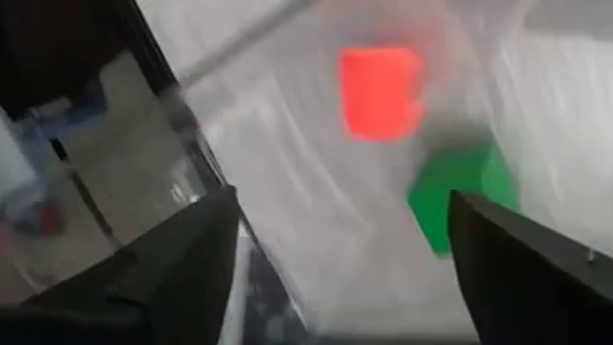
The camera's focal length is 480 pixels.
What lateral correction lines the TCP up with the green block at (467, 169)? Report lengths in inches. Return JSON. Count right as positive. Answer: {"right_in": 2.2}
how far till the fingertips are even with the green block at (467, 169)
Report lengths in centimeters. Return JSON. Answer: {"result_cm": 7.7}
